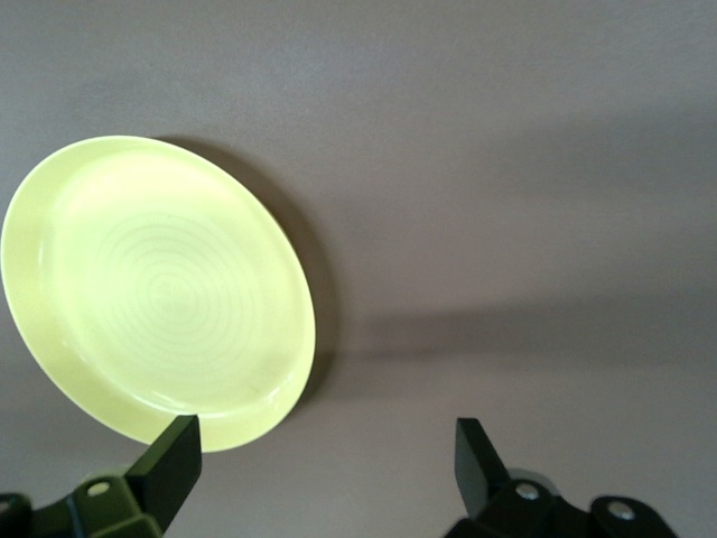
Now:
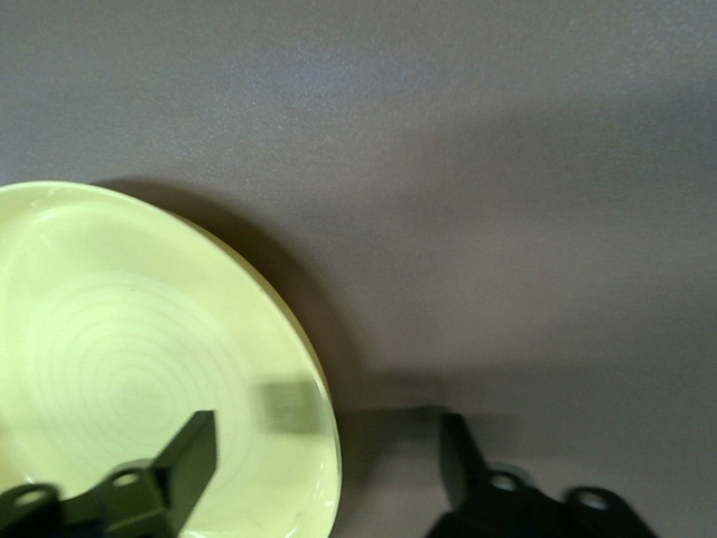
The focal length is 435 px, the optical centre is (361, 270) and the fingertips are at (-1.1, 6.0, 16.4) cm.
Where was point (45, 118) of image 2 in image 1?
[108, 92]
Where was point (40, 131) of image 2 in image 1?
[104, 102]
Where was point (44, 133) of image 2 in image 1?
[108, 103]
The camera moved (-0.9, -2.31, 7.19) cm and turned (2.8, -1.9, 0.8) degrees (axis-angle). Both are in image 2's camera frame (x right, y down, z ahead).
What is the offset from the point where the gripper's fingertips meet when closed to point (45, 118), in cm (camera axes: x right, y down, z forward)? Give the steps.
In image 1: (108, 92)
Lens distortion: small
Without the rotation = (108, 92) rotated by (-2.8, 1.9, -0.8) degrees = (129, 123)
Parallax in x = 129 - 45 = 84 px
Pixels from centre = 129 - 361 = -232 px
Depth = (focal length · move right - pixels from centre · move ahead) / parallax = (435 · (-0.9) - (-232) · 7.19) / 84 = (-391.5 - (-1668.08)) / 84 = 1276.58 / 84 = 15.2 cm
Right of the camera ≈ -11.2 cm
Down from the camera ≈ -5.4 cm
Offset = (right, down, depth) - fingertips = (-11.2, -5.4, 15.2) - (-1.1, 6.0, 16.4) = (-10.1, -11.4, -1.2) cm
Would the fingertips close on that exact spot? no
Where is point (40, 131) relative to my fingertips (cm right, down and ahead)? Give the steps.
In image 1: (104, 102)
Lens distortion: small
Without the rotation = (104, 102) rotated by (-2.8, 1.9, -0.8) degrees = (125, 132)
Parallax in x = 125 - 40 = 85 px
Pixels from centre = 125 - 361 = -236 px
Depth = (focal length · move right - pixels from centre · move ahead) / parallax = (435 · (-0.9) - (-236) · 7.19) / 85 = (-391.5 - (-1696.84)) / 85 = 1305.34 / 85 = 15.4 cm
Right of the camera ≈ -11.5 cm
Down from the camera ≈ -5.0 cm
Offset = (right, down, depth) - fingertips = (-11.5, -5.0, 15.4) - (-1.1, 6.0, 16.4) = (-10.4, -11.0, -1.0) cm
Would the fingertips close on that exact spot? no
